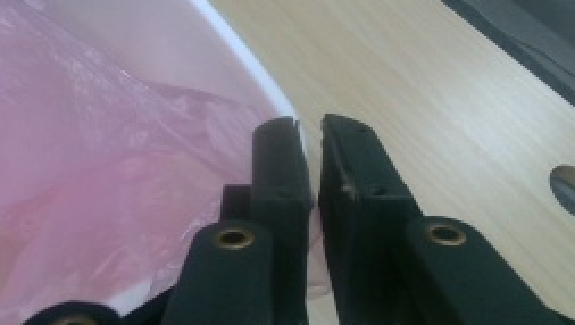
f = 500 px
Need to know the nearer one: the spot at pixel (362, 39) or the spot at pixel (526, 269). spot at pixel (526, 269)
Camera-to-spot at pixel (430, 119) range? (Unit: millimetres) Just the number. 391
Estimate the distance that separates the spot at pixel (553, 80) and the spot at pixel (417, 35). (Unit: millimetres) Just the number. 1292
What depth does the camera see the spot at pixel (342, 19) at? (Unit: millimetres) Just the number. 429
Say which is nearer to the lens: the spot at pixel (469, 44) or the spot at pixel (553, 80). spot at pixel (469, 44)
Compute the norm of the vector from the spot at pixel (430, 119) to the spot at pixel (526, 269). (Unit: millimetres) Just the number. 125
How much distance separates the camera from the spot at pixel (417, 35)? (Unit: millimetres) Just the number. 444
